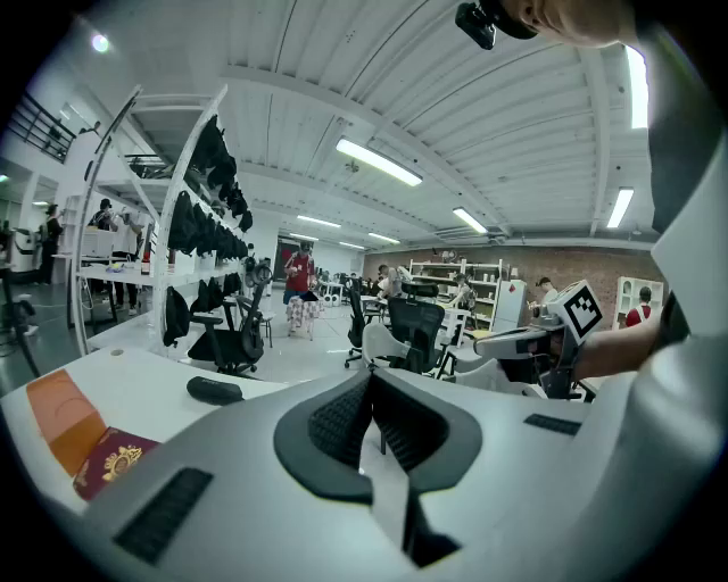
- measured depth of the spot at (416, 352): 53in.
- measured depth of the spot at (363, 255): 221in.
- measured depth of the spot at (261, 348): 50in.
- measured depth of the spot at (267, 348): 82in.
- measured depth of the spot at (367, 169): 99in.
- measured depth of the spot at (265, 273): 51in.
